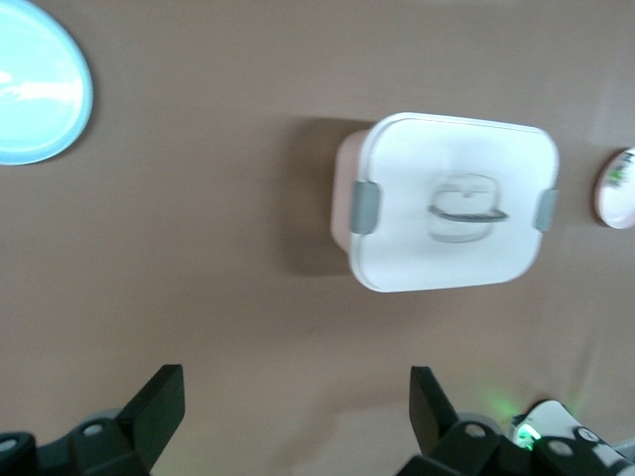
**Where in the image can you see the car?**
car not visible

